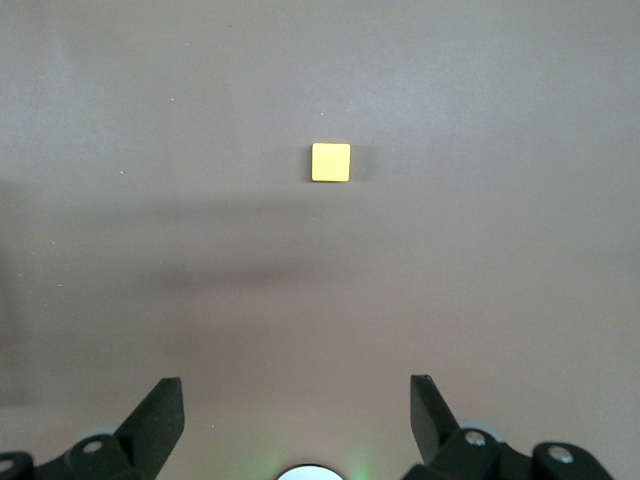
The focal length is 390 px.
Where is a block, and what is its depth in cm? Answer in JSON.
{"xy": [330, 157], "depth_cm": 53.2}
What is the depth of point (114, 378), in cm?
66.0
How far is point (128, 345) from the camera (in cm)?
64.6
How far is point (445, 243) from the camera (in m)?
0.59
